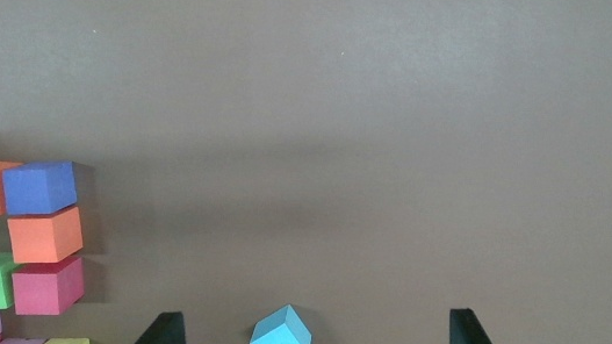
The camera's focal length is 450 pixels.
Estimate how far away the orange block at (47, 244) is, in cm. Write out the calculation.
Actual span ≈ 6.3 cm
Endpoints: (43, 215), (50, 261)
Span in the image = √((50 - 43)² + (261 - 215)²) = 47 px
Distance from the camera = focal length × actual span / span in the image = 450 × 6.3 / 47 = 60.3 cm
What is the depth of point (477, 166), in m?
0.63
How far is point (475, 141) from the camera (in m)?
0.63
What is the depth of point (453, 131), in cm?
62.6
